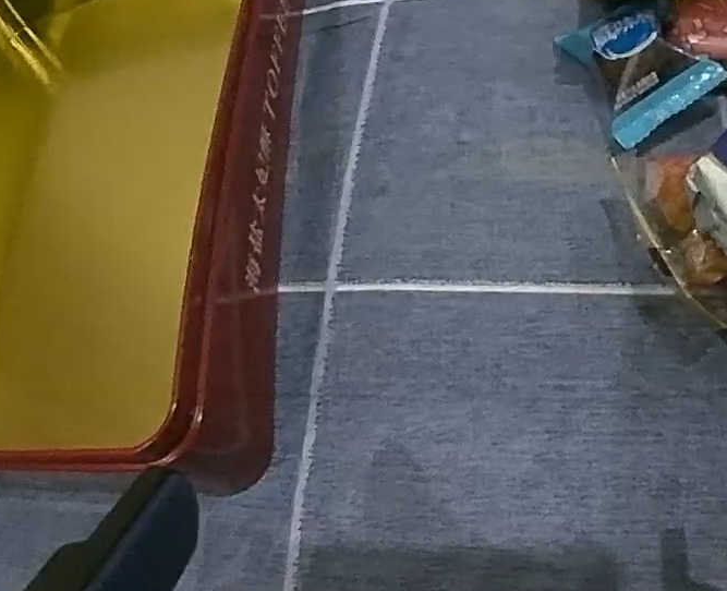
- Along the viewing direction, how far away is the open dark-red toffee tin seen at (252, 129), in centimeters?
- 19.6cm, roughly.
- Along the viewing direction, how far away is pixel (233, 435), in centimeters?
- 16.7cm, roughly.
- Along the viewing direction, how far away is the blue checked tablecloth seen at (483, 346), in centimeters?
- 18.5cm, roughly.
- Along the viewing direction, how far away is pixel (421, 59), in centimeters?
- 23.3cm, roughly.
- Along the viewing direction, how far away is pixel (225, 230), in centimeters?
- 17.2cm, roughly.
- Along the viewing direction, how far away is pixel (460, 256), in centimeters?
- 19.8cm, roughly.
